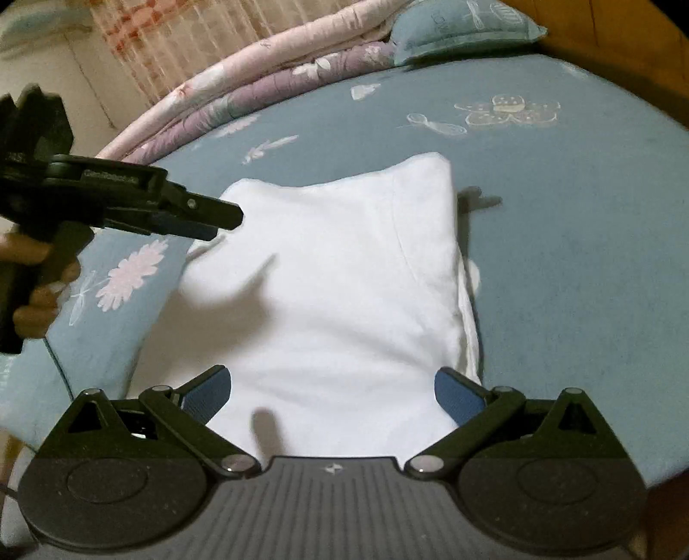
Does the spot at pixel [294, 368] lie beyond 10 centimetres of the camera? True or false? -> true
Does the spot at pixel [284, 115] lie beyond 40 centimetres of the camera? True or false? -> true
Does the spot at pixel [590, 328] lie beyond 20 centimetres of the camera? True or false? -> false
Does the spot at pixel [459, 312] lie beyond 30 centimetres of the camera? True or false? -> false
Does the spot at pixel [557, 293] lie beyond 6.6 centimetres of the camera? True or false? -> true
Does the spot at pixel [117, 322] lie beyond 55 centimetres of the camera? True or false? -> false
